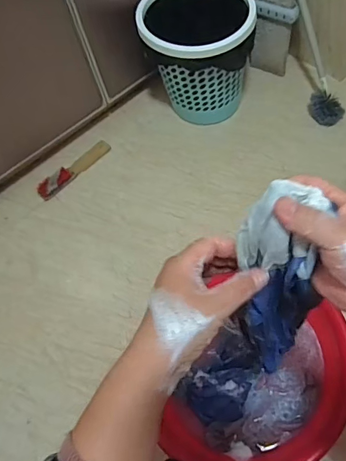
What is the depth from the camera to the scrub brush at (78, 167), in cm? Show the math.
Edges: (39, 195), (106, 142)
Actual span across the line of sight ~ 22.1 cm
Span in the image = sqrt((106 - 39)**2 + (195 - 142)**2) = 85 px
Focal length ~ 420 px
Distance from the camera = focal length * actual span / span in the image = 420 * 22.1 / 85 = 109.2 cm
